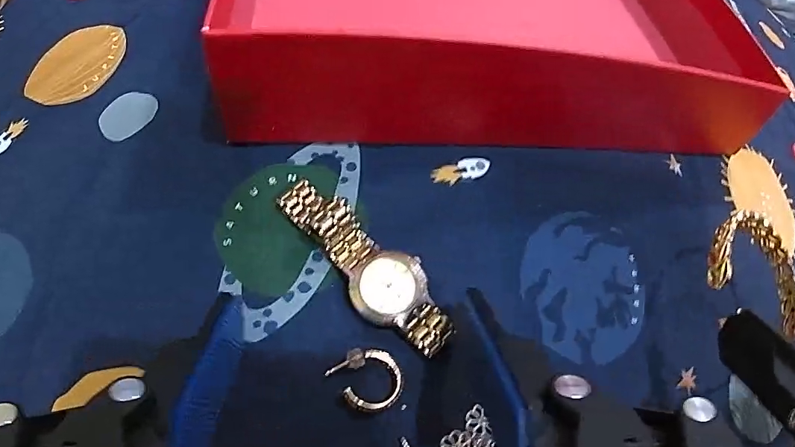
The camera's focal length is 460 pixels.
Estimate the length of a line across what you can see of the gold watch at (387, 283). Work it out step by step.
Actual size ≈ 6.6 cm
Edge pixels: (308, 180), (438, 350)
Size in the image = √((438 - 308)² + (350 - 180)²) = 214 px
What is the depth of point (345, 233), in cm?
13.8
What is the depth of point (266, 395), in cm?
11.3
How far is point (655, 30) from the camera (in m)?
0.219
